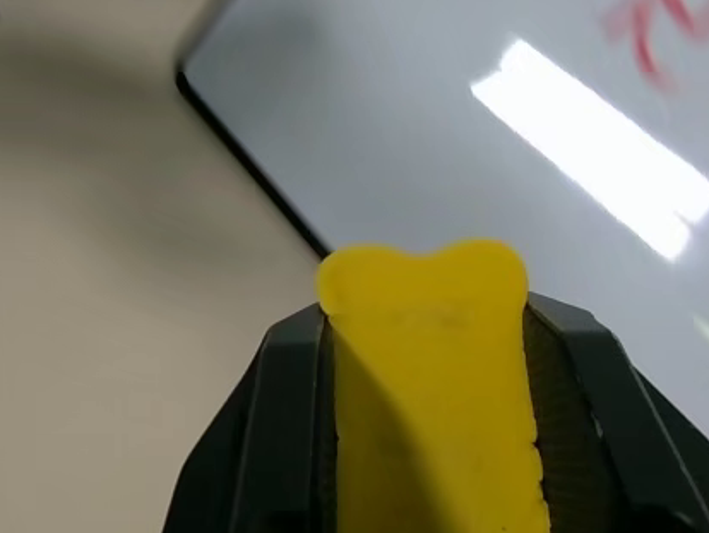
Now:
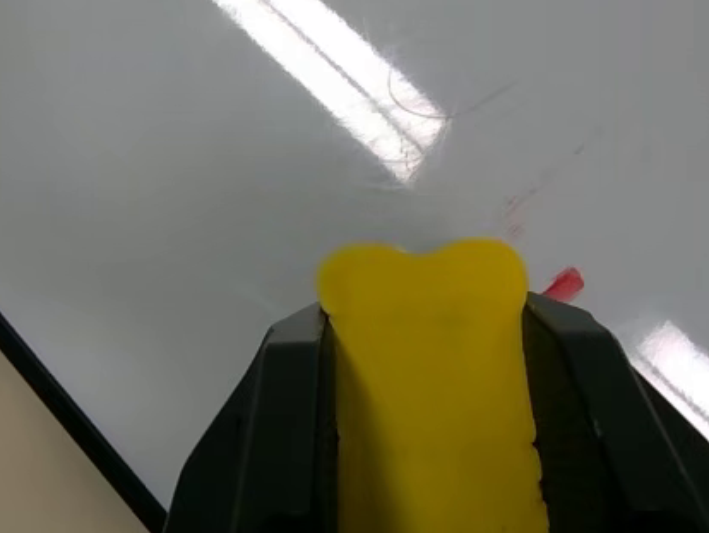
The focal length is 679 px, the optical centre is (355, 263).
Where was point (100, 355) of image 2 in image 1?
hidden
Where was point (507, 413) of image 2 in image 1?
moved
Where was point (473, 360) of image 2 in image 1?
moved
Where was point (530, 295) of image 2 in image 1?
on the gripper
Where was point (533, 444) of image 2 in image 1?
on the gripper
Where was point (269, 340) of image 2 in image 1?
on the gripper
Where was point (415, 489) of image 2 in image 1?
moved
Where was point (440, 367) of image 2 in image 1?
moved
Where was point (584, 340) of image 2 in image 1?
on the gripper
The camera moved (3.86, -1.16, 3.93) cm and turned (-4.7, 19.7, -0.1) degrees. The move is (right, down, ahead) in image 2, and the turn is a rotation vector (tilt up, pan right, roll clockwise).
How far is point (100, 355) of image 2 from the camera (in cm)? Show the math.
In image 1: hidden, so can't triangulate
Depth ≈ 12.4 cm
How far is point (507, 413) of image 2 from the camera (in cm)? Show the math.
In image 1: it moved, so can't triangulate
Depth ≈ 8.5 cm
